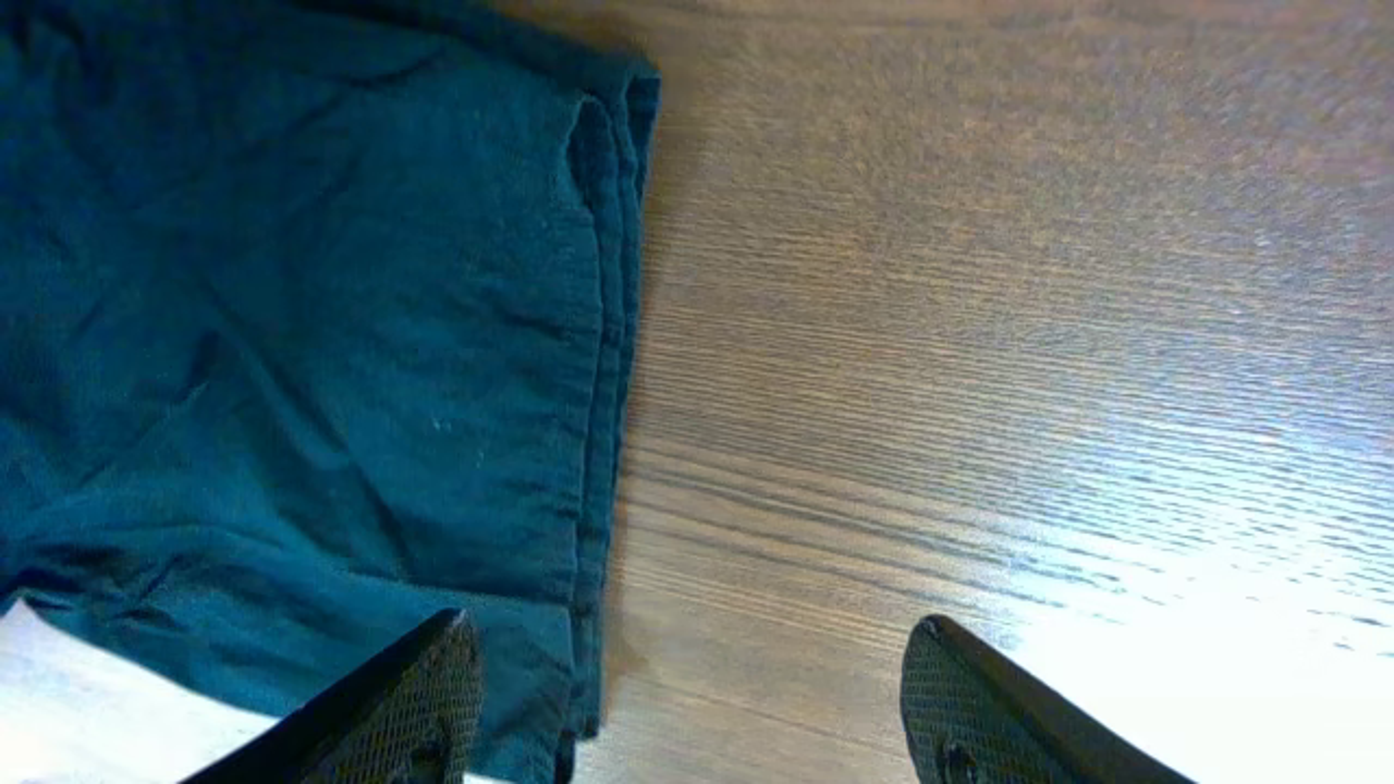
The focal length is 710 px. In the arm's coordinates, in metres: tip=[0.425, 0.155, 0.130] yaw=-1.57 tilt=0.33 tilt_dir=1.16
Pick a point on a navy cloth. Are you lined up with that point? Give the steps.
Navy cloth: at (321, 184)
Spot straight below the gripper: (825, 376)
Offset right in the picture ≈ -0.179 m
Offset up in the picture ≈ 0.056 m
Picture right, in the arm's axes = (cos(yaw), sin(yaw)) = (cos(-1.57), sin(-1.57)) = (0.001, -1.000)
Picture up, in the arm's axes = (-sin(yaw), cos(yaw)) = (1.000, 0.001)
Move = offset right × picture right + offset up × picture up = -0.179 × (0.001, -1.000) + 0.056 × (1.000, 0.001) = (0.056, 0.179) m
New position = tip + move = (0.425, 0.155) + (0.056, 0.179) = (0.481, 0.334) m
Length of the move = √(0.056² + 0.179²) = 0.188 m
Lined up (within 0.02 m)? 0.188 ≥ 0.02, so no
